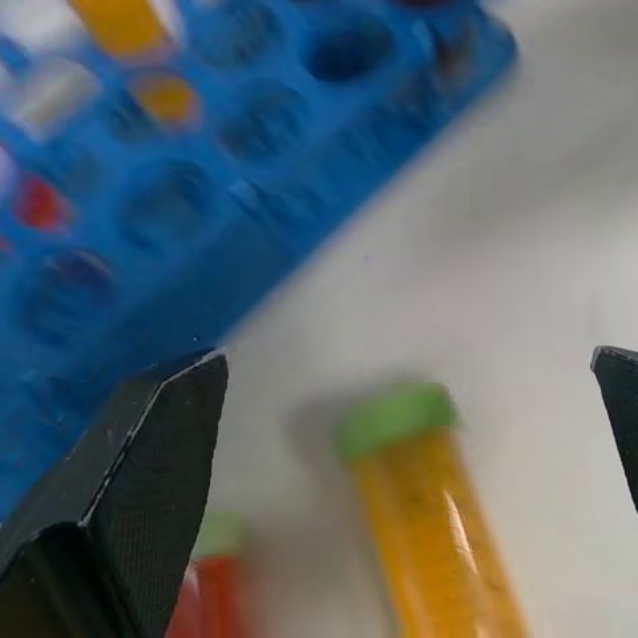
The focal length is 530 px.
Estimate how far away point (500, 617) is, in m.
0.127
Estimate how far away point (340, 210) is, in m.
0.186
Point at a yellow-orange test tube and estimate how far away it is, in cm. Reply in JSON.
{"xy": [448, 585], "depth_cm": 12.7}
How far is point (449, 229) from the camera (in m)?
0.180
